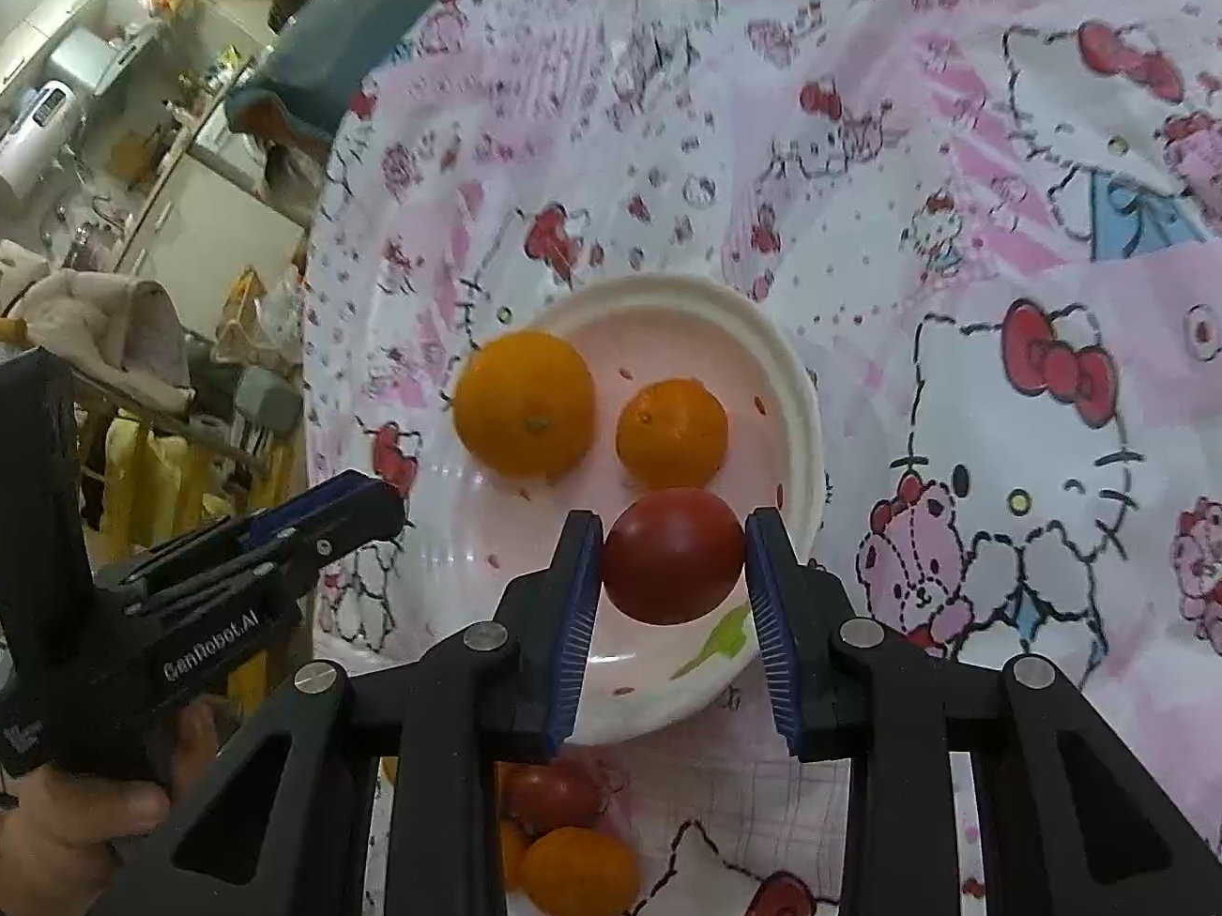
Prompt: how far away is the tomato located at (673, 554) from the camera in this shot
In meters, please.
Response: Somewhere near 0.111 m.

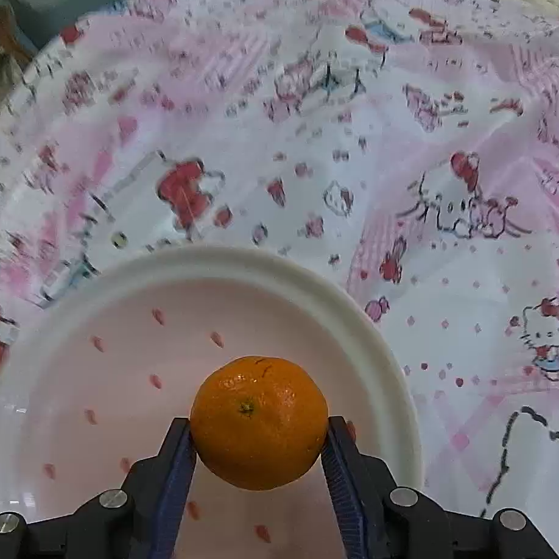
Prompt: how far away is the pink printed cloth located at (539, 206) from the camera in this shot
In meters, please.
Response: Somewhere near 0.156 m.

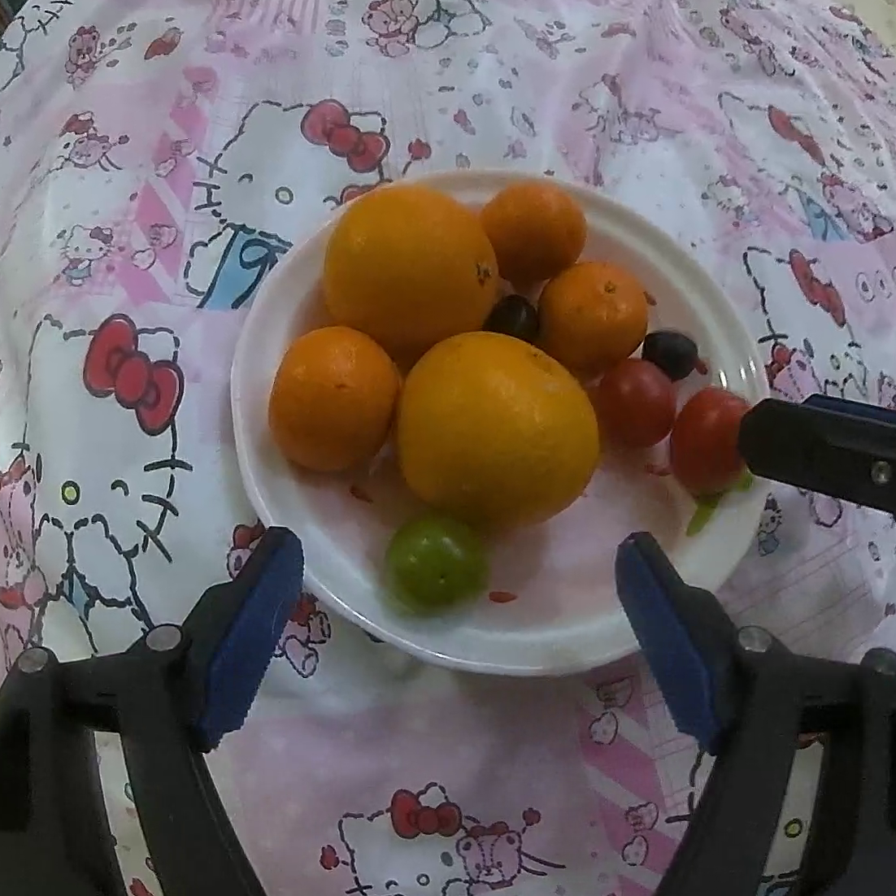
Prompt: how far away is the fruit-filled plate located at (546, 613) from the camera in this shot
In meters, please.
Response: Somewhere near 0.145 m.

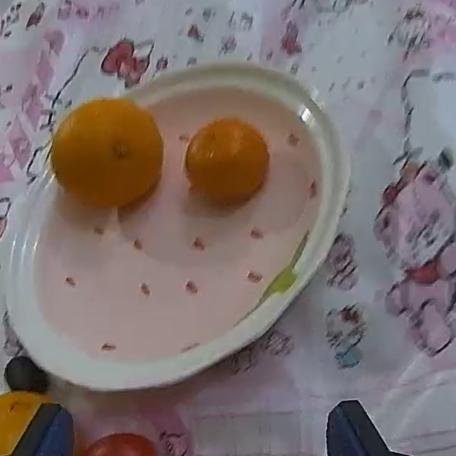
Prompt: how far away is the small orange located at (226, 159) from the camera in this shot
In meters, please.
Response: Somewhere near 0.232 m.

